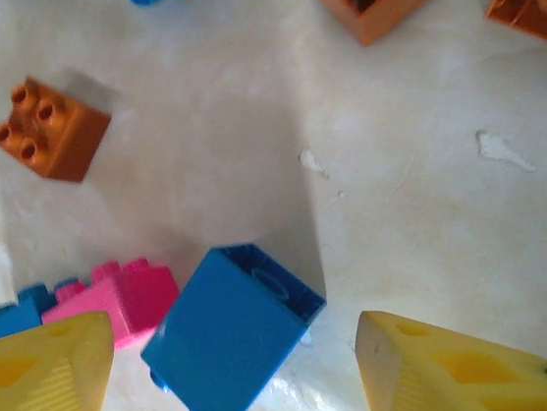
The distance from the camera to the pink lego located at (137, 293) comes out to 0.120 m.
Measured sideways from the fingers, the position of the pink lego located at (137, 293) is 0.030 m to the left.
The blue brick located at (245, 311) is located 0.006 m from the end effector's fingertips.
